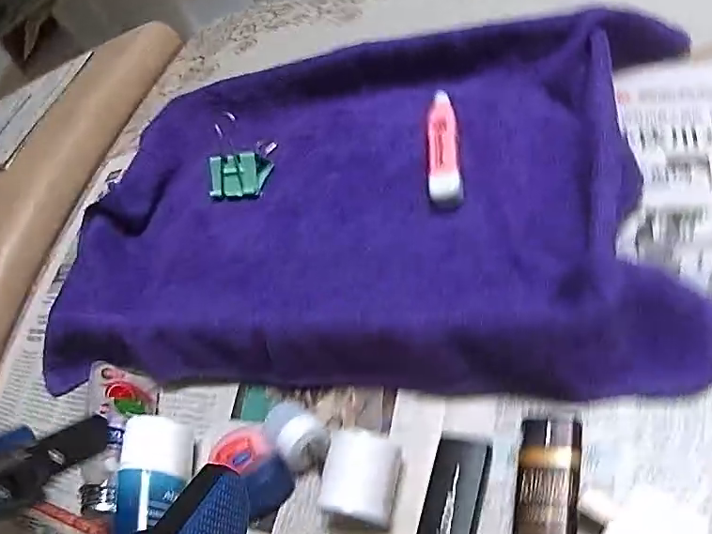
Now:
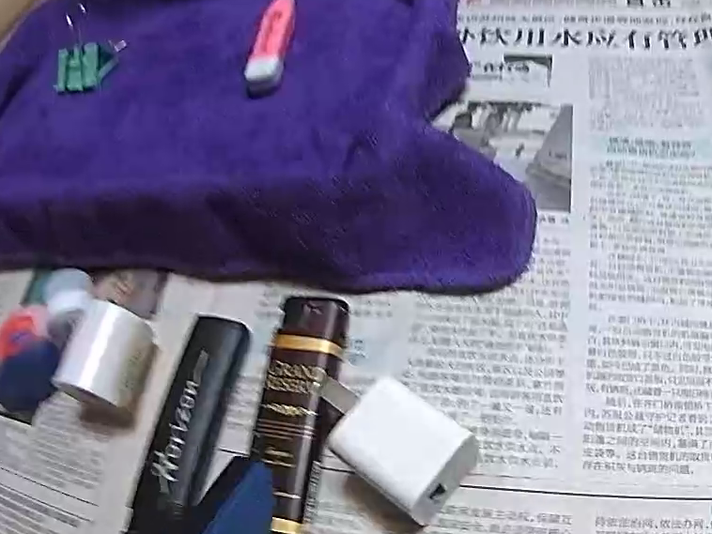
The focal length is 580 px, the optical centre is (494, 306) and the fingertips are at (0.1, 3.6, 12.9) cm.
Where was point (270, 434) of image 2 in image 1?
out of view
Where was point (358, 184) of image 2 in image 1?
[591, 322]
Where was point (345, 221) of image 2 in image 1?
[576, 351]
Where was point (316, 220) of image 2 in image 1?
[551, 351]
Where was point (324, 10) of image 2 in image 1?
[479, 113]
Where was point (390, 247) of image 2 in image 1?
[613, 368]
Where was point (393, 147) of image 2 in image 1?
[614, 288]
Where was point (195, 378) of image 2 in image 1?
[453, 493]
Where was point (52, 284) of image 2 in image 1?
[279, 409]
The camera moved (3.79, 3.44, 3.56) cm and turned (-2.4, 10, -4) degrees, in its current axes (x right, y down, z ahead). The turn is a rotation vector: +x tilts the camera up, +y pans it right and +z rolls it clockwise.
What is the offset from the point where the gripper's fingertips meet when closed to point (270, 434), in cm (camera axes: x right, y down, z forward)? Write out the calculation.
Match in image 1: out of view, so can't triangulate
Estimated depth ≈ 15.3 cm
Right of the camera ≈ -6.4 cm
Down from the camera ≈ 3.6 cm
From the fingertips = (right, down, depth) - fingertips = (-6.4, 3.6, 15.3) - (0.1, 3.6, 12.9) = (-6.5, 0.0, 2.4) cm
Would closing now pinch that exact spot? no
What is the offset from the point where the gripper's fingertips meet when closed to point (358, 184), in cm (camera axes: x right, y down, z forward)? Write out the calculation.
Match in image 1: (591, 322)
Lens distortion: small
Corrected for the turn = (591, 322) rotated by (2.4, -10, 4) degrees = (488, 301)
Disparity in x = 488 - 358 = 130 px
Pixels from centre = 488 - 494 = -6 px
Depth = (focal length · move right - pixels from centre · move ahead) / disparity = (580 · 3.79 - (-6) · 3.56) / 130 = (2198.2 - (-21.36)) / 130 = 2219.56 / 130 = 17.1 cm
Right of the camera = (x - centre x) · depth / focal length = (358 - 494) · 17.1 / 580 = -4.0 cm
Down from the camera = (y - centre y) · depth / focal length = (184 - 306) · 17.1 / 580 = -3.6 cm
From the fingertips = (right, down, depth) - fingertips = (-4.0, -3.6, 17.1) - (0.1, 3.6, 12.9) = (-4.1, -7.2, 4.2) cm
Would closing now pinch that exact spot? no
